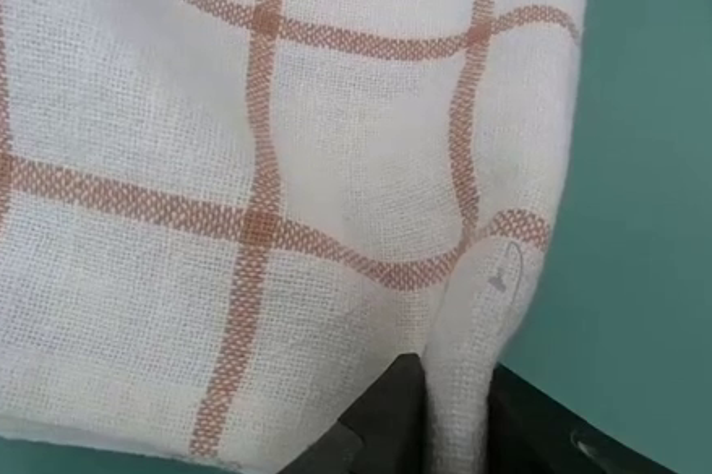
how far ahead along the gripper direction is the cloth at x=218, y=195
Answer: approx. 1.9 cm
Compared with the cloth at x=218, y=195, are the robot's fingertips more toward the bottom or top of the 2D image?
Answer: bottom
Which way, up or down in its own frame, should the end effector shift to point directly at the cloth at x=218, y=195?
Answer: up
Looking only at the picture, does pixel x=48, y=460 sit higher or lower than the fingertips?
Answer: lower
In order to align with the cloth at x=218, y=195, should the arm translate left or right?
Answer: left
